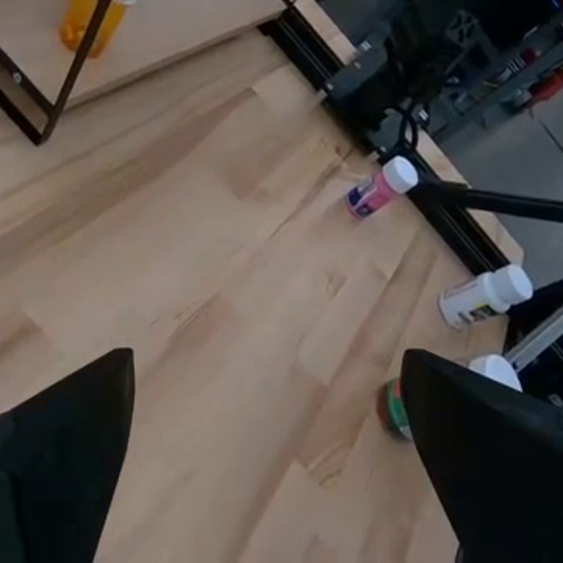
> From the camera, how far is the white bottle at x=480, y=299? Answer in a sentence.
The white bottle at x=480, y=299 appears at a camera distance of 59.0cm.
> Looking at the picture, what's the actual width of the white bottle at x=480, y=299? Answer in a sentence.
The true width of the white bottle at x=480, y=299 is 4.9cm.
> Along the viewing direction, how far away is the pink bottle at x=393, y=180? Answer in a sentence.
The pink bottle at x=393, y=180 has a depth from the camera of 56.1cm.
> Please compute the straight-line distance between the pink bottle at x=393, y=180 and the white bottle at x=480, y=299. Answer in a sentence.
Going straight from the pink bottle at x=393, y=180 to the white bottle at x=480, y=299 covers 17.6cm.
